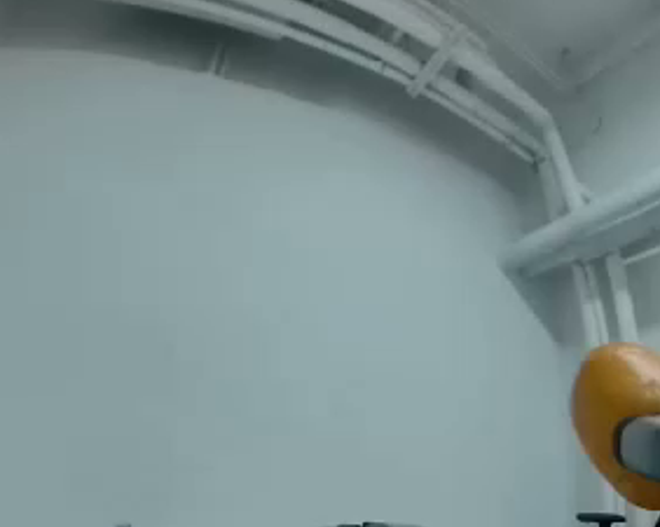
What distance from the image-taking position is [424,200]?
5.983 ft

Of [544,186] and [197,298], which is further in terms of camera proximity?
[544,186]

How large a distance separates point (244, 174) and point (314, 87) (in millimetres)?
737

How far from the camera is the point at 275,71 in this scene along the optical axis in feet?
5.744

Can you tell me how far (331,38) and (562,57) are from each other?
165.5 cm

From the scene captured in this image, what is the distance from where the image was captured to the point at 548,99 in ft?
7.393

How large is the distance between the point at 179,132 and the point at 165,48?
543 millimetres

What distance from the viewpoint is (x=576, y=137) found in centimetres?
204.7

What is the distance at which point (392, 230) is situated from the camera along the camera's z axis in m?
1.623

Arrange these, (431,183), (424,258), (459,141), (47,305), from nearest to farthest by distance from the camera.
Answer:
1. (47,305)
2. (424,258)
3. (431,183)
4. (459,141)

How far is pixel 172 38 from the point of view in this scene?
1.571 meters

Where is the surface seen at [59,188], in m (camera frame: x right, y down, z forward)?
(-0.907, -0.288, 1.079)

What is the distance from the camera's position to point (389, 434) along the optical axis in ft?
3.918

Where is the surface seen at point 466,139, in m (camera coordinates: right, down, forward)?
(0.896, -0.862, 2.292)

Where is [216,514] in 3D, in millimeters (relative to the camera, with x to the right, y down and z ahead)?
(-354, 716, 853)

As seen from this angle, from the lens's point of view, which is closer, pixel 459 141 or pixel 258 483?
pixel 258 483

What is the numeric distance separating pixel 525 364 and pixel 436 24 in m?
1.764

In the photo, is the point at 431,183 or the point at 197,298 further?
the point at 431,183

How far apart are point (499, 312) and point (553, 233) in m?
0.500

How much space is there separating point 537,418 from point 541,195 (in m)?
1.477

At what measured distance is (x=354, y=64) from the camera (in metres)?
2.077

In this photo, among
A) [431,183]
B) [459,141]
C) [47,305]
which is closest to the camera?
[47,305]

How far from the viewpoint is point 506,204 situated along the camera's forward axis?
2197 millimetres
